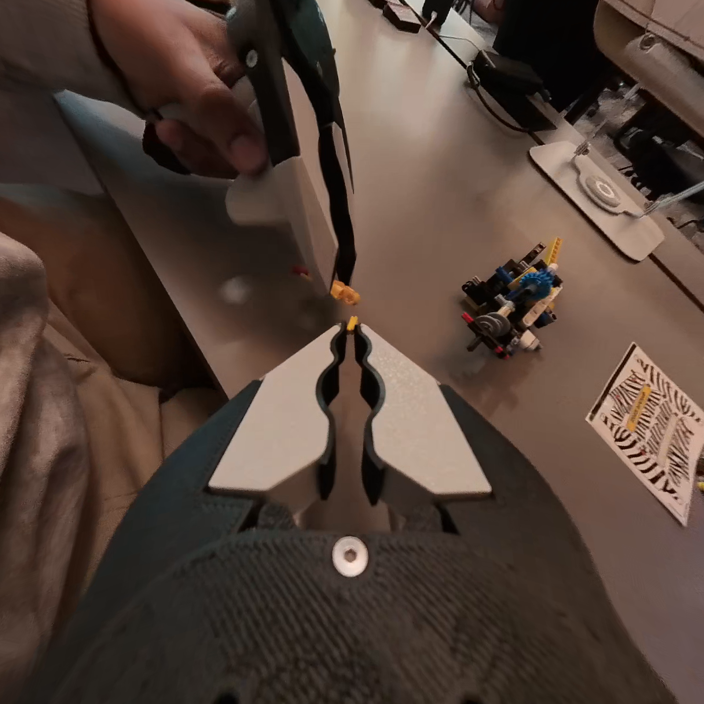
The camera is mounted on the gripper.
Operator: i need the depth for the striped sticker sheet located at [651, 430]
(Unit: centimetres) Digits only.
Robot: 27.1
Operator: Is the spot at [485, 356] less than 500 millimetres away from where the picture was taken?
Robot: yes
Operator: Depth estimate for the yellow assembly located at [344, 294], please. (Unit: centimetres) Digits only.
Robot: 18.0
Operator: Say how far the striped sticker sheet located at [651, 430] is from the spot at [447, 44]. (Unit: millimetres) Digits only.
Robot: 675
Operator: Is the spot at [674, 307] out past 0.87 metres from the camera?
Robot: no
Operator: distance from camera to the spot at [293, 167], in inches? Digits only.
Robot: 5.3
